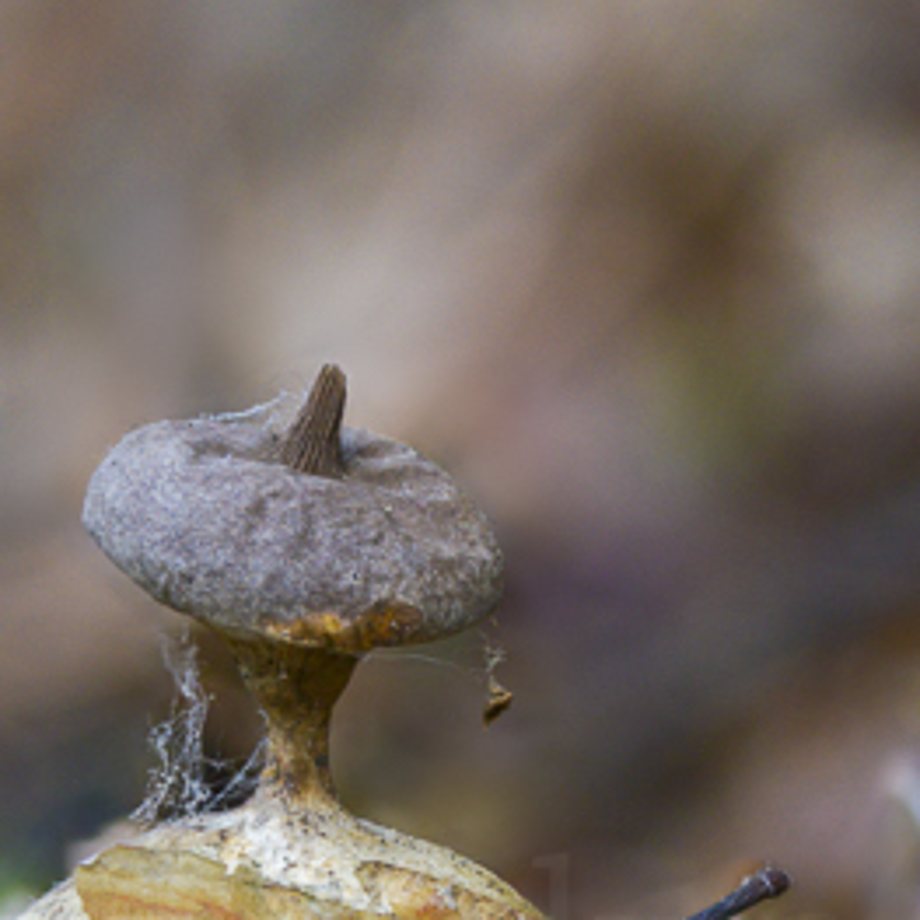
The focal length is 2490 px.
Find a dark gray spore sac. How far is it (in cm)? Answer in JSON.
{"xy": [295, 536], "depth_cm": 10.7}
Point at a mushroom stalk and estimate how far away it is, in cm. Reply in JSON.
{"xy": [295, 711], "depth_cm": 11.6}
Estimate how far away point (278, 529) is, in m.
0.11
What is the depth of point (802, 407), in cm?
15.5
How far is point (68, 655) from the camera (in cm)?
15.4
